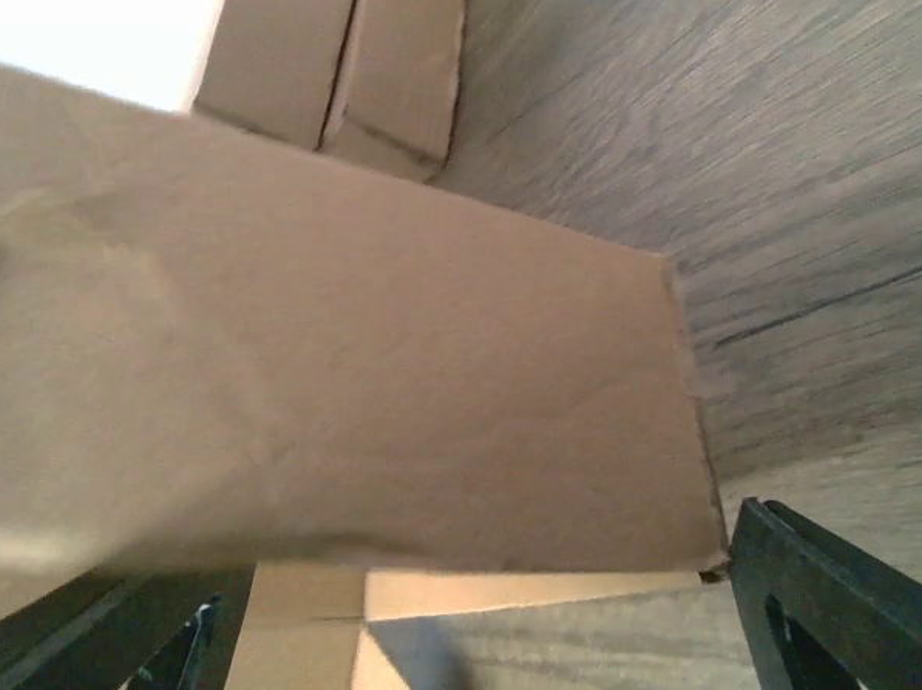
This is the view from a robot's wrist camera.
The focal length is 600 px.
Query: how far till the fingertips are even with the box seen at <335, 57>
Report lengths in cm.
Result: 28cm
Query: State the lateral offset of the box seen at <335, 57> with respect to the gripper tips. Report lengths in cm.
Result: 8cm to the left
